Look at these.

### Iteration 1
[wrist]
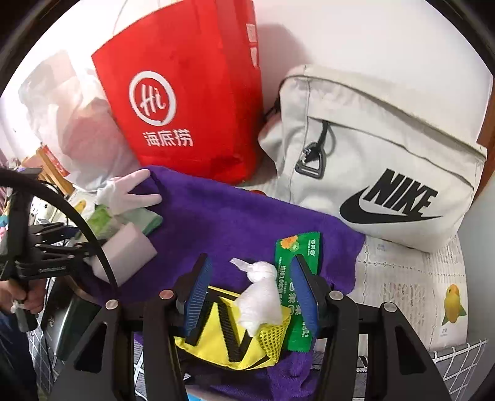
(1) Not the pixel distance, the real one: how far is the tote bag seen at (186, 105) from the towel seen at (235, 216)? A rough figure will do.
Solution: Approx. 16 centimeters
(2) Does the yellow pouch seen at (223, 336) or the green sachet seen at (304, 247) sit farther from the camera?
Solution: The green sachet
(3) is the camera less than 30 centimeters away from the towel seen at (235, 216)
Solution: Yes

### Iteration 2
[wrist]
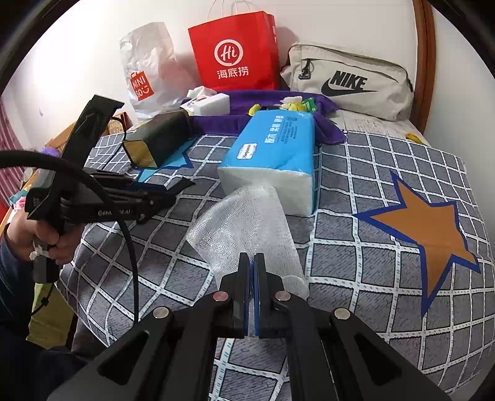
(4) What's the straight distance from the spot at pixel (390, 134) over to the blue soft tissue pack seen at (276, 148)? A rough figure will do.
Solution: Approx. 31 centimeters
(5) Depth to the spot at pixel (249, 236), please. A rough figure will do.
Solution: Approx. 14 centimeters
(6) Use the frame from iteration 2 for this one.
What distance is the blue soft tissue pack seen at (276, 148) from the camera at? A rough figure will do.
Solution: Approx. 17 centimeters
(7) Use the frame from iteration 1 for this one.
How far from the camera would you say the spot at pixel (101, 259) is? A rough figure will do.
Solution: Approx. 15 centimeters
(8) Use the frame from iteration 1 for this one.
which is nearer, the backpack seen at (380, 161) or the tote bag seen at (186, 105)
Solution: The backpack
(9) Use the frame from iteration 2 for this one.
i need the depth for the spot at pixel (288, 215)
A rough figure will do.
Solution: Approx. 19 centimeters
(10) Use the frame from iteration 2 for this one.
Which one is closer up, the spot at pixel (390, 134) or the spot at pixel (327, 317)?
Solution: The spot at pixel (327, 317)
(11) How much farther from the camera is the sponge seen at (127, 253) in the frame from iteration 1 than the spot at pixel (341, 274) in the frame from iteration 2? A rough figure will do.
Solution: 5 centimeters
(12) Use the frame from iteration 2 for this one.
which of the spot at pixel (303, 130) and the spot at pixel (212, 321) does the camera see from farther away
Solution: The spot at pixel (303, 130)
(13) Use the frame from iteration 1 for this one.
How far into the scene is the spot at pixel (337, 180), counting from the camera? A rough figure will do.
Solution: Approx. 18 centimeters
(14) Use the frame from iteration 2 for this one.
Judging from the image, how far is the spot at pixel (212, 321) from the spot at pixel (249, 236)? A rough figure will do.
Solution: Approx. 9 centimeters
